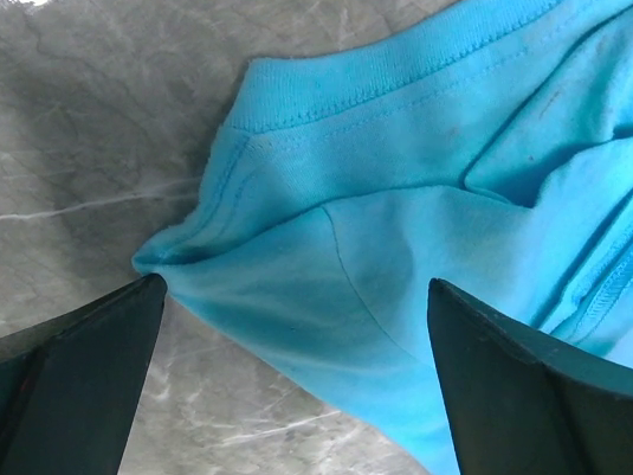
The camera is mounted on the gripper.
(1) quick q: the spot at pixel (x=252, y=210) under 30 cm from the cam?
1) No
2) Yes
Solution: 2) Yes
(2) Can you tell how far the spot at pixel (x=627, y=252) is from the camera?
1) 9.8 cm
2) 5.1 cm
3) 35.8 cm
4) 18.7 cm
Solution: 4) 18.7 cm
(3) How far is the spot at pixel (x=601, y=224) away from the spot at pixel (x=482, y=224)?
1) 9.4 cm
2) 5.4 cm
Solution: 2) 5.4 cm
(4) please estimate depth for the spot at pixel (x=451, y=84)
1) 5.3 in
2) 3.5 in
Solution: 1) 5.3 in
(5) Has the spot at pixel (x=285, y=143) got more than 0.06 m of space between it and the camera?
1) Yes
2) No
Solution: 1) Yes
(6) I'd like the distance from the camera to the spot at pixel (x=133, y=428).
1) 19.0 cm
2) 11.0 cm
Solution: 1) 19.0 cm
